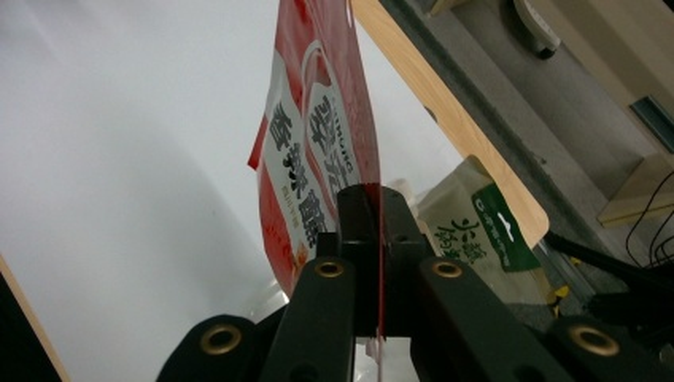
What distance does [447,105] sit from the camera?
54.7 centimetres

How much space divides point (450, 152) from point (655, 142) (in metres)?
1.128

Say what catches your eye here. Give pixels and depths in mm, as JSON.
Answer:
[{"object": "green-and-white packet", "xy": [477, 231], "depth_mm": 314}]

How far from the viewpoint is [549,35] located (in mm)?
1597

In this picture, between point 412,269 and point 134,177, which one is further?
point 134,177

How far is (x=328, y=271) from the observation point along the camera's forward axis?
0.073 metres

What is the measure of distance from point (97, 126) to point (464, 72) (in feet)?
4.740

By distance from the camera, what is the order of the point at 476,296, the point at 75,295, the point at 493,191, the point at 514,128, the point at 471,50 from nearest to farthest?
the point at 476,296, the point at 493,191, the point at 75,295, the point at 514,128, the point at 471,50

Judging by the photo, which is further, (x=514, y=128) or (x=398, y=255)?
(x=514, y=128)

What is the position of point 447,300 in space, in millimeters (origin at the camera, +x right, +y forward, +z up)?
(20, 61, -19)

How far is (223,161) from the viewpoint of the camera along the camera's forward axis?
382mm

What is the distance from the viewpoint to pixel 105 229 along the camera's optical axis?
1.056 feet

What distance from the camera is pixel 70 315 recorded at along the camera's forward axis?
29.2 centimetres

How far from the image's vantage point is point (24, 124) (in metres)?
0.333

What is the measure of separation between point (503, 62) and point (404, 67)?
127.9 cm

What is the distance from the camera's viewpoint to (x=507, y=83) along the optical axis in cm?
153.0

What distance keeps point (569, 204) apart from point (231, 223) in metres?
1.474

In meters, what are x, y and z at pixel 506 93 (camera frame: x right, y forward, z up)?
(0.744, 1.506, 0.427)
